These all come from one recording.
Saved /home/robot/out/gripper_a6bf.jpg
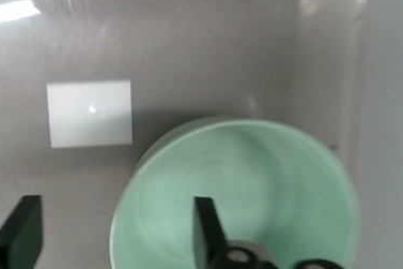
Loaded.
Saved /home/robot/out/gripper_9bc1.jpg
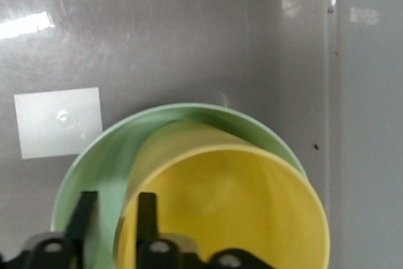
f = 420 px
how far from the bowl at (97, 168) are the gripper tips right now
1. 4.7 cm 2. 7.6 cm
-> 1
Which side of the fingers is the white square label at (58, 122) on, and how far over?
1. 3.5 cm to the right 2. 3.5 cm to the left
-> 2
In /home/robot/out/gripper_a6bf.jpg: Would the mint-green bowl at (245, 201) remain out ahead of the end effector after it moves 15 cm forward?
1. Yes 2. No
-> 2
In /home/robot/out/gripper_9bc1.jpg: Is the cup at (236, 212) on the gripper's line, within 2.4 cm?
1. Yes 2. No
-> 2
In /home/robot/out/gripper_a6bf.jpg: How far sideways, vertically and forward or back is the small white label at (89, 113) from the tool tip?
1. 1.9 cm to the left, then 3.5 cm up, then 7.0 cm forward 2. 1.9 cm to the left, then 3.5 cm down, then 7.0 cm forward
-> 1
